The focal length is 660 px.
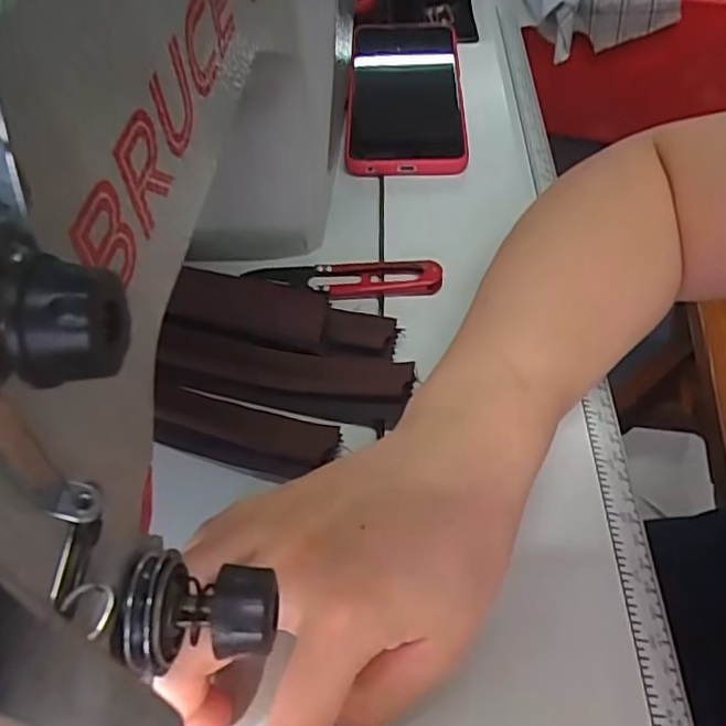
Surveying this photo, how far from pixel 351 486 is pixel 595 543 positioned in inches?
4.53

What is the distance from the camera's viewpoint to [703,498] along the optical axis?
1.045 metres

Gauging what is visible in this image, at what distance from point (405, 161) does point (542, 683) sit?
0.290 m

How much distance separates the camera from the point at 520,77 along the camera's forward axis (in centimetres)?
48.3

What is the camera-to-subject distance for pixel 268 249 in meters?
0.362

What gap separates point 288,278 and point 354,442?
108mm

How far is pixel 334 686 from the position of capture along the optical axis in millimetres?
192

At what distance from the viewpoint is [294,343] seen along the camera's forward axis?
321 millimetres

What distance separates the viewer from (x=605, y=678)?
24.3 centimetres

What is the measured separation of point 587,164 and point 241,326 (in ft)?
0.650

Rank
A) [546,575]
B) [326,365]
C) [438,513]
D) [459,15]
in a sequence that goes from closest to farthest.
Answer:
[438,513] < [546,575] < [326,365] < [459,15]

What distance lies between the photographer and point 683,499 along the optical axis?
104.9cm

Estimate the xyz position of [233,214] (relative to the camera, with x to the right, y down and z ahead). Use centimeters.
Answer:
(-6.7, -7.6, 33.8)

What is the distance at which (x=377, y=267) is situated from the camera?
0.358m

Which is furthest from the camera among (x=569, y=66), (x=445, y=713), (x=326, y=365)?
(x=569, y=66)

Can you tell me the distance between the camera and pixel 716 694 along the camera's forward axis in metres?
0.378

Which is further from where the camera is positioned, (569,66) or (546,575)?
(569,66)

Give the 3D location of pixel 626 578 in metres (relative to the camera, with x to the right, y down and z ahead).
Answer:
(0.106, 0.087, 0.266)

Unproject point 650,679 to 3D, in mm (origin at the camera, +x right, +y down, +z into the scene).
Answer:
(107, 117, 244)

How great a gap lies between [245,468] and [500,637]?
125mm

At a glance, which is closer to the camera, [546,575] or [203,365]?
[546,575]

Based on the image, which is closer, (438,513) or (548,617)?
(438,513)

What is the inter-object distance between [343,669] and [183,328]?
0.201 meters
